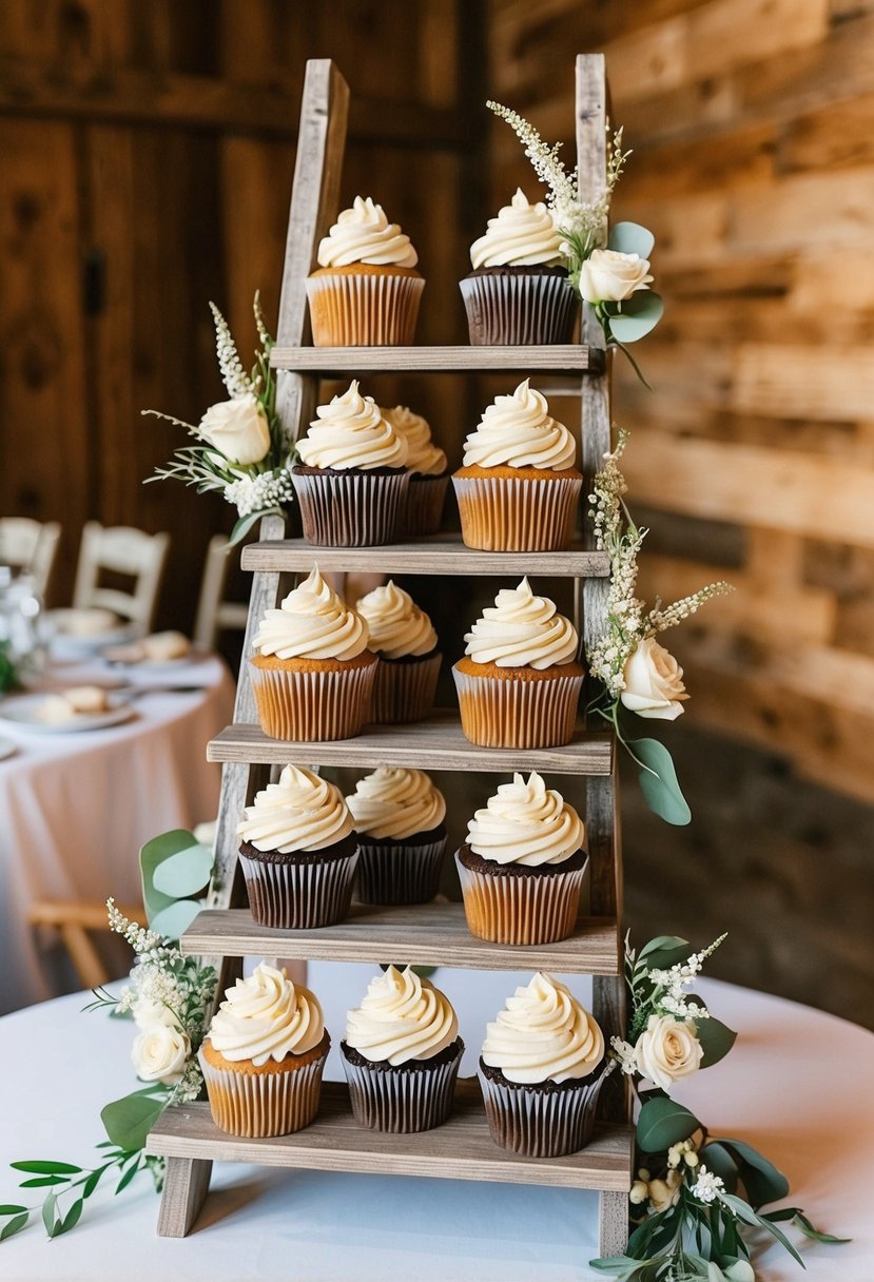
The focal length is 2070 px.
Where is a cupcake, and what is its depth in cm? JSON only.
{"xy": [541, 1070], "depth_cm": 112.6}
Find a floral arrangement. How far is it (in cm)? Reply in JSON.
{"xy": [237, 434], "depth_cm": 121.4}
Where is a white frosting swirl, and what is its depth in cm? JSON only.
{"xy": [543, 1034], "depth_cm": 112.9}
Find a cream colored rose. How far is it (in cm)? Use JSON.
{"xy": [654, 682], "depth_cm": 116.9}
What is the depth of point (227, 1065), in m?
1.150
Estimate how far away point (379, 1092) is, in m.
1.158
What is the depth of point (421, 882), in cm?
126.6
